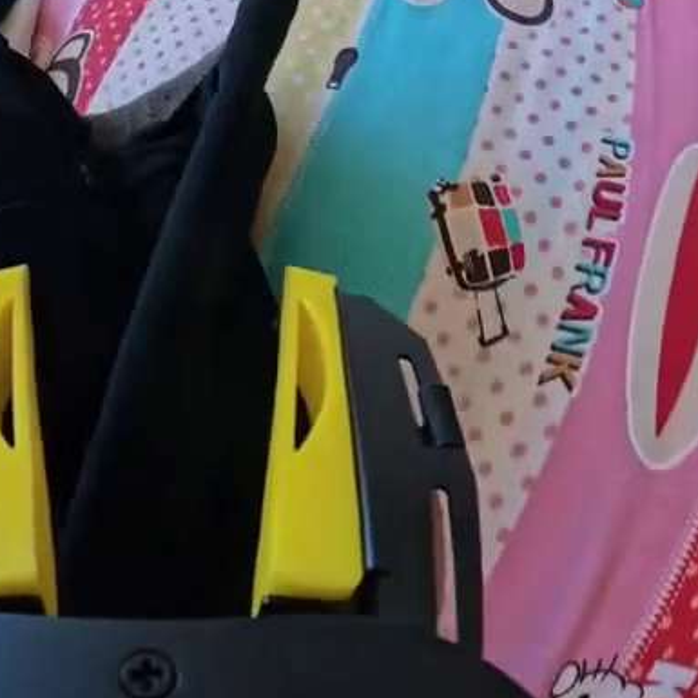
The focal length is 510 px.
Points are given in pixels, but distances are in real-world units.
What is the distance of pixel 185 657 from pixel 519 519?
225 millimetres

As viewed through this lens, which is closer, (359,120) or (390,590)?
(390,590)

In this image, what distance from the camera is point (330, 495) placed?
0.08 m

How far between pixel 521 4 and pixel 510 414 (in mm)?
270

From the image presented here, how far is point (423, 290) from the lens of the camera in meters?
0.28

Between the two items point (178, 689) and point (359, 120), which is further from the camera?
point (359, 120)

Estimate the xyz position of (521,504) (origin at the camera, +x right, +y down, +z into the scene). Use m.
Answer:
(0.087, 0.074, 0.246)

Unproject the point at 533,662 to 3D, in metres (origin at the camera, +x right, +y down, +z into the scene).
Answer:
(0.099, 0.145, 0.221)

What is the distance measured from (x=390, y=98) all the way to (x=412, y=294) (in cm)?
13.1

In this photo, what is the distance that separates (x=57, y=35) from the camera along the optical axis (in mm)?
375

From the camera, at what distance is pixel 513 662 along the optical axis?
22.3cm

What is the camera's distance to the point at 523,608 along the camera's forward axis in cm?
23.0

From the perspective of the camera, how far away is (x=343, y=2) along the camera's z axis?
0.33m

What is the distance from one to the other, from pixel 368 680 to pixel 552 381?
0.756 ft

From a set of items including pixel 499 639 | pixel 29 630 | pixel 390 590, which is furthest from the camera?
pixel 499 639

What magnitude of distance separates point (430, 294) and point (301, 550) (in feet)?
0.72

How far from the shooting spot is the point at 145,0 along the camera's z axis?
0.36m

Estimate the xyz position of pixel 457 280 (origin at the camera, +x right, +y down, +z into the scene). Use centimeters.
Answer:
(5.9, -3.5, 27.5)

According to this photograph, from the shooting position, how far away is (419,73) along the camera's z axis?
1.019ft

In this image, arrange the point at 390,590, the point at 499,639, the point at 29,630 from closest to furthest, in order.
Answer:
the point at 29,630 → the point at 390,590 → the point at 499,639

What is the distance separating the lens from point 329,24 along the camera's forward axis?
328mm

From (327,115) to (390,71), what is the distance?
55 millimetres

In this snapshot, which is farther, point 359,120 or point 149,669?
point 359,120
